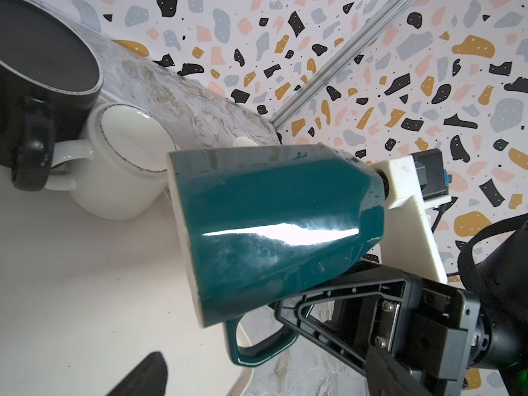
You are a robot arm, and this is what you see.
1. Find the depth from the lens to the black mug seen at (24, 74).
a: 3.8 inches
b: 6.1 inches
b
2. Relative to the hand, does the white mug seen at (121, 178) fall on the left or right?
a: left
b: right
a
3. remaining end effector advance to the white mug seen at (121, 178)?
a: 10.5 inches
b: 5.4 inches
b
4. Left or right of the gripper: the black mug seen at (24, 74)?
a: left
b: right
a
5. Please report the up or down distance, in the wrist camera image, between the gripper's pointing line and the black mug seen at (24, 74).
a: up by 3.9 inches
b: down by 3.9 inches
a
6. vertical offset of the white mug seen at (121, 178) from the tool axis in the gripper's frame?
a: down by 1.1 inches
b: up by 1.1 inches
b
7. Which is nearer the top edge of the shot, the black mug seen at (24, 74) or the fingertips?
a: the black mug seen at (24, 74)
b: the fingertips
a
